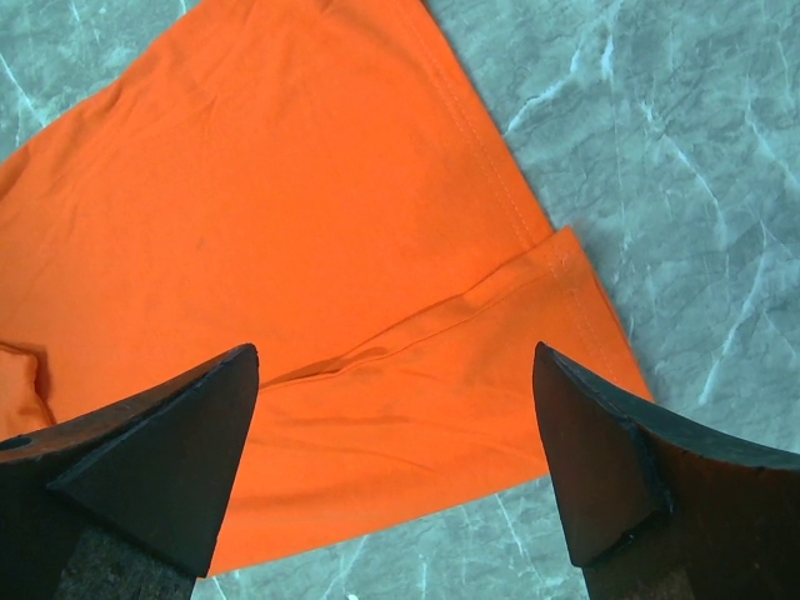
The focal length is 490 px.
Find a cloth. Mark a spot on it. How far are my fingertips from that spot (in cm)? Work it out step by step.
Where the fingertips would meet: at (392, 358), depth ≈ 14.9 cm
Cloth: at (295, 184), depth ≈ 29.0 cm
Ahead = object depth − fingertip depth = 29.0 − 14.9 = 14.1 cm
Right of the fingertips ≈ -6.2 cm
Down from the fingertips ≈ -8.5 cm
Distance = √(ahead² + right² + down²) = √(14.1² + (-6.2)² + (-8.5)²) = 17.6 cm
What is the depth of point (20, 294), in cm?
33.9
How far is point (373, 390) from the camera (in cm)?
29.1
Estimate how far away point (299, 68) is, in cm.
28.1
